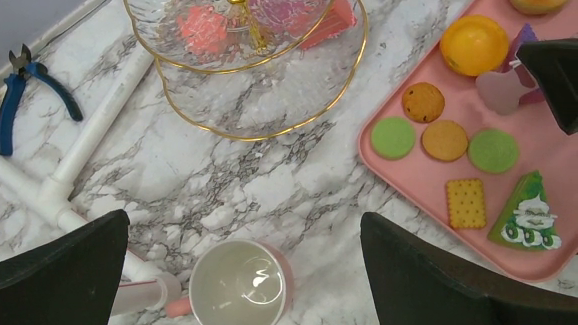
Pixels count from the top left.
If the green macaron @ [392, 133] were pushed farther away from the gripper in the camera view, which side of the gripper would it end up on, left or right? right
Going by the picture, should the green macaron be shifted left or right to make it more off-centre? right
